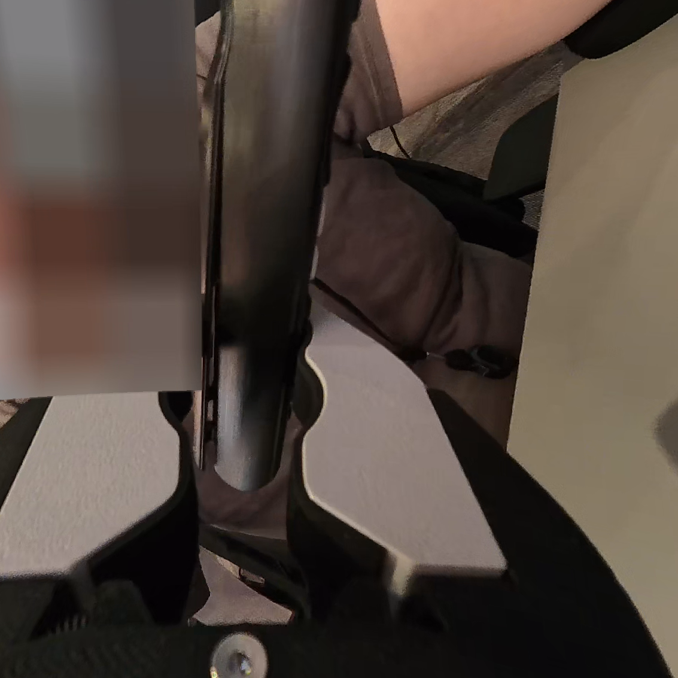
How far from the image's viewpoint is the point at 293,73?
7.4 centimetres

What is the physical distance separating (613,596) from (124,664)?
5.9cm

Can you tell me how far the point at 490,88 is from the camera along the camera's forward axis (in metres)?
1.902

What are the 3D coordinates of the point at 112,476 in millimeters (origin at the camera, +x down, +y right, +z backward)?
(22, -36, -71)

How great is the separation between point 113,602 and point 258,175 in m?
0.069

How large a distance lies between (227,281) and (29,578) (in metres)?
0.063

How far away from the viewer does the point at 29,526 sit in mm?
62

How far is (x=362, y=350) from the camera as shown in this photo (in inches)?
4.25

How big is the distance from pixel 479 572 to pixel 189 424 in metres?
0.263

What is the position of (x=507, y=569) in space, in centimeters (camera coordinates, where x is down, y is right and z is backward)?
(3.0, 2.1, -6.9)

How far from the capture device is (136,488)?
0.229ft

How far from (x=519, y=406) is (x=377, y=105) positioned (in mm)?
223

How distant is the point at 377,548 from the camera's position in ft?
0.224

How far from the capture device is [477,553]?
70 mm

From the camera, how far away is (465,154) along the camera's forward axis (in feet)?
6.378

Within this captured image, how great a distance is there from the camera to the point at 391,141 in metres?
2.456

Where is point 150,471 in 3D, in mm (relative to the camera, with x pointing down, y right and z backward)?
(21, -30, -73)
